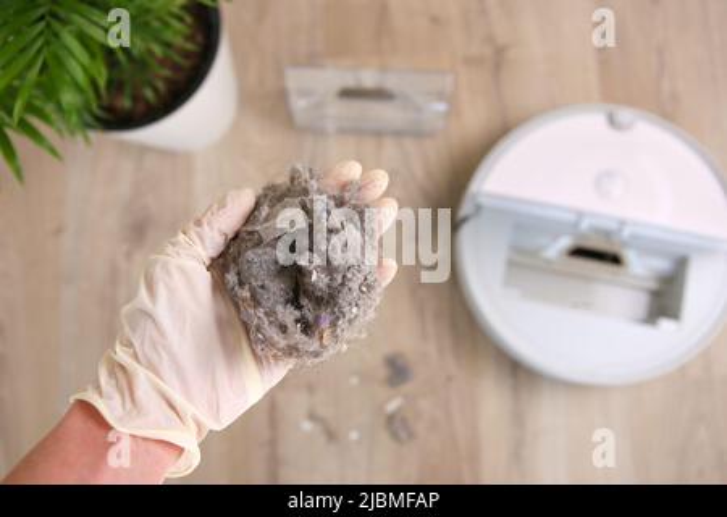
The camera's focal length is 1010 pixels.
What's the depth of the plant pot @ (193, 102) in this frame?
~80.4 centimetres
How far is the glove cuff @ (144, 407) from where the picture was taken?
~64.0 centimetres
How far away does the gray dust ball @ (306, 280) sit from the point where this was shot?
~61.4 centimetres
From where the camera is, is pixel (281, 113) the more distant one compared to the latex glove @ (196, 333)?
yes
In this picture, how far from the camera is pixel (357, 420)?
~89.8 centimetres
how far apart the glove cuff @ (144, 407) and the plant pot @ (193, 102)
~27.3 centimetres
